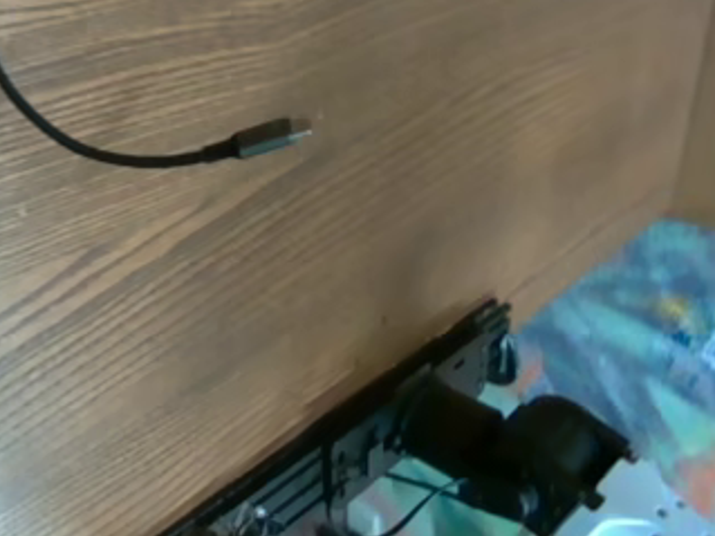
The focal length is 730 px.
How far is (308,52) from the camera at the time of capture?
42.4 centimetres

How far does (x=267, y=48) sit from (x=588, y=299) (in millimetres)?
861

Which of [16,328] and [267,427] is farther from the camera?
[267,427]

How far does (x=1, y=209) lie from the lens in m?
0.30

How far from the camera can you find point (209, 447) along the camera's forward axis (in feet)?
1.50

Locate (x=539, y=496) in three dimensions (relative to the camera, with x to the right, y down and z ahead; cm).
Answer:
(11.5, 14.8, 48.8)

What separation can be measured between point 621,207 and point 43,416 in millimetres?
704

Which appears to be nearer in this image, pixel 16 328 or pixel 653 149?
pixel 16 328

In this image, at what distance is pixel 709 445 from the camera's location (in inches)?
43.90

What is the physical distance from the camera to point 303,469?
0.51 metres

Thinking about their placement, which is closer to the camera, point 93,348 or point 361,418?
point 93,348

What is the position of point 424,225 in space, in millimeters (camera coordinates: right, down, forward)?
(48, -32, 572)

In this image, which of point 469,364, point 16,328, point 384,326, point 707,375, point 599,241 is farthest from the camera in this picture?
point 707,375

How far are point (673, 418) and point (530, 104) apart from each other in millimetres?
685

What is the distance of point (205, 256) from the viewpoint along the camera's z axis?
15.99 inches

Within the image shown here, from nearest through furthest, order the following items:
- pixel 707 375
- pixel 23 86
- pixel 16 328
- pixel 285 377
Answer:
pixel 23 86, pixel 16 328, pixel 285 377, pixel 707 375

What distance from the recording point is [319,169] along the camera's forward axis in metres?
0.46

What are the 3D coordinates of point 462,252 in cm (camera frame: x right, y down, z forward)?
(8.4, -1.2, 63.1)

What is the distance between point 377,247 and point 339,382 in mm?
105

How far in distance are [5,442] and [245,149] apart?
0.20 m

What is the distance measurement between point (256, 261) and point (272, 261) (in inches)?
0.54

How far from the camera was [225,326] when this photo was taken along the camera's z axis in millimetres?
436

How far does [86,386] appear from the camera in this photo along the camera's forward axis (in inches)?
14.41
